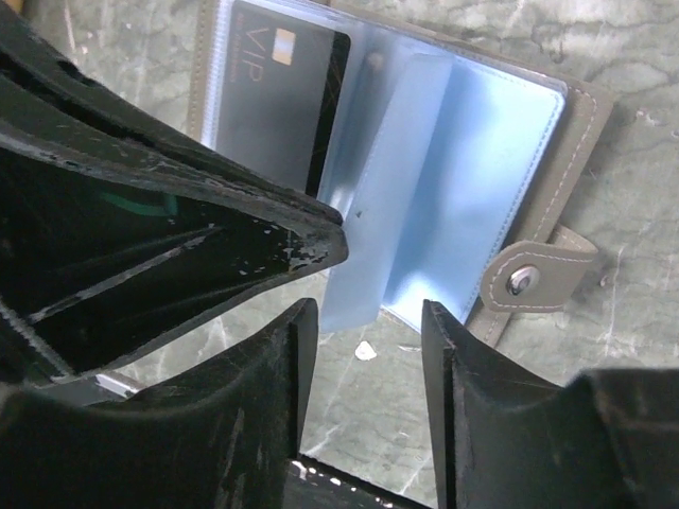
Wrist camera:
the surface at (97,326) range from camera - 0.13 metres
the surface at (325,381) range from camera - 0.22 metres
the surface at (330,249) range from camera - 0.14 metres
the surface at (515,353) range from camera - 0.17 metres
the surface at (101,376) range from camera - 0.33 metres
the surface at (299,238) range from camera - 0.13 metres
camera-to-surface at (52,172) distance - 0.11 metres
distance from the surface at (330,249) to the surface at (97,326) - 0.06 metres
